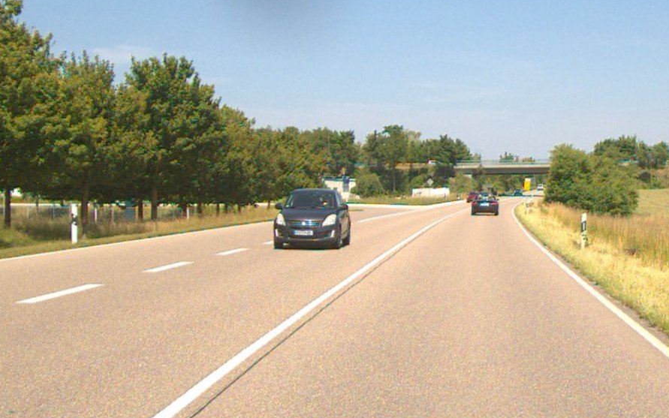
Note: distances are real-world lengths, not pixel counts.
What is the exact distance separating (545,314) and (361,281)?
555cm

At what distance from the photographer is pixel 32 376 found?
400 inches

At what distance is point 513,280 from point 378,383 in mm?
11411

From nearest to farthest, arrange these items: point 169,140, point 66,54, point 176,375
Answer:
point 176,375, point 66,54, point 169,140

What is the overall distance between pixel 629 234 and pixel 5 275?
61.6ft

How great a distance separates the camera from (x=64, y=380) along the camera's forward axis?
9.91 meters

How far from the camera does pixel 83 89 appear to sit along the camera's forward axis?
40.8 meters

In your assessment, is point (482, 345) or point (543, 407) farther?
point (482, 345)

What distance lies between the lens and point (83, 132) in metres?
40.2

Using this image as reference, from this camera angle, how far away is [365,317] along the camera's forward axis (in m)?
14.6

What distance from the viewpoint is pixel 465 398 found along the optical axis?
8.94 m

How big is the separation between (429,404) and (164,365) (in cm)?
288

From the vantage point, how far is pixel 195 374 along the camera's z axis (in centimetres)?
1011

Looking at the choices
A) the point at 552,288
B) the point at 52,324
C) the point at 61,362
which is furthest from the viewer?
the point at 552,288

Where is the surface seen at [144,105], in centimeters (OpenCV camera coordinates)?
(-751, -395, 4975)

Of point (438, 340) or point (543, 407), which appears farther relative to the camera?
point (438, 340)

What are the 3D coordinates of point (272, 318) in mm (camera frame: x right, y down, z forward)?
(-705, 1226, 14472)

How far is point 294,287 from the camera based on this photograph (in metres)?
19.1

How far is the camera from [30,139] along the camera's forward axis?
38.6m

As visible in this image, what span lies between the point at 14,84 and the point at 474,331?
27.7m

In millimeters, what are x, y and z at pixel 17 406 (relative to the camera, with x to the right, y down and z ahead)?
(-2184, 1312, 8840)

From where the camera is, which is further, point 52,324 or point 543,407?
point 52,324

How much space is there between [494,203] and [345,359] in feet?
219
